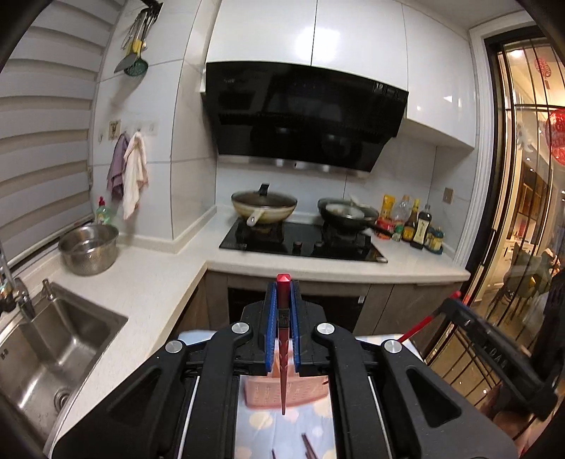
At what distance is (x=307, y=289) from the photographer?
84.1 centimetres

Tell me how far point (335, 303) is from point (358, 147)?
2.610 ft

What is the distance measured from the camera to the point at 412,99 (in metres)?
0.74

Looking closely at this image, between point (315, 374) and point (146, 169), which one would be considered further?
point (146, 169)

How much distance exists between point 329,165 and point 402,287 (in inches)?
29.69

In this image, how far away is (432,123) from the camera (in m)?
0.77

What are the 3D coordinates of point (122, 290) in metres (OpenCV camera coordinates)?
(-0.497, 0.189, 0.516)

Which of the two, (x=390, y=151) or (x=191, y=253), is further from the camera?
(x=390, y=151)

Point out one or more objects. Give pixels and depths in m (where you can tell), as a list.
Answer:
- black hob [304,244]: 1.020 m
- sink [49,350]
- glass door [523,226]
- dotted blue tablecloth [261,424]
- pink perforated utensil holder [263,394]: 0.309 m
- red chopstick [283,357]

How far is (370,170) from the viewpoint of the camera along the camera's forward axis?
116.1cm

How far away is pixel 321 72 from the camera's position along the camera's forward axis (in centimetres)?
70.4

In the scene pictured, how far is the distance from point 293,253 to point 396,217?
0.80m

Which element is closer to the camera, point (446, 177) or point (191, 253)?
point (191, 253)

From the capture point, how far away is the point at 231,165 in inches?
48.73

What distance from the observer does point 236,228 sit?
1089 millimetres

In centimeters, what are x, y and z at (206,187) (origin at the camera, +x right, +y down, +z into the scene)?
(-41.2, -22.6, 111.1)

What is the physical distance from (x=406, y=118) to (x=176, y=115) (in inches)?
37.68

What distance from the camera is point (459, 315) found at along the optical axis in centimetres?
14.0
